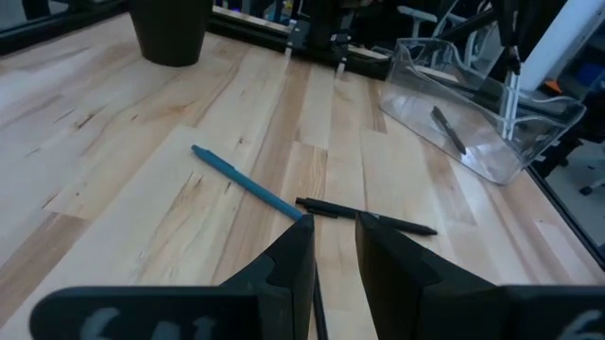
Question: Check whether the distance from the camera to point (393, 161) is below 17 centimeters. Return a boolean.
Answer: False

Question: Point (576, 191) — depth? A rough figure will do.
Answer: Approx. 235 centimeters

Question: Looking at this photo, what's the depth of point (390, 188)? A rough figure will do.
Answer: Approx. 35 centimeters

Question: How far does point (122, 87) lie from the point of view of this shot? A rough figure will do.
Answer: Approx. 38 centimeters

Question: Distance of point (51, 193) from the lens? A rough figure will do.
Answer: Approx. 24 centimeters

